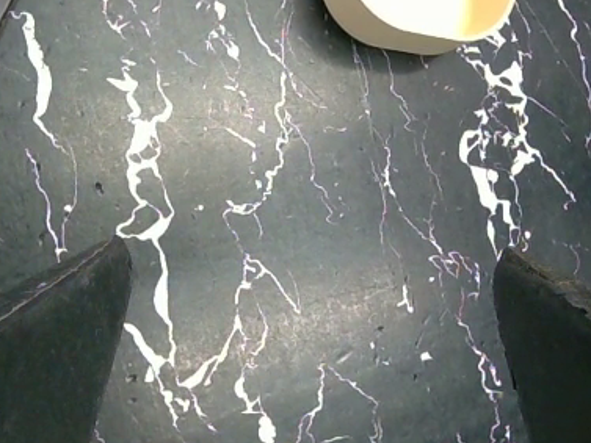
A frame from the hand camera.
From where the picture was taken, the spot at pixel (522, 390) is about 5.1 in away.
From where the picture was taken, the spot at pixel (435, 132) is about 13.8 in away.
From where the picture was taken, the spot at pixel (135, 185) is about 11.7 in away.
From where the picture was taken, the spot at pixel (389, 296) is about 13.4 in away.
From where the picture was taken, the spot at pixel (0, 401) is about 3.7 in away.
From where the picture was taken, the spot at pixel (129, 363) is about 11.7 in away.
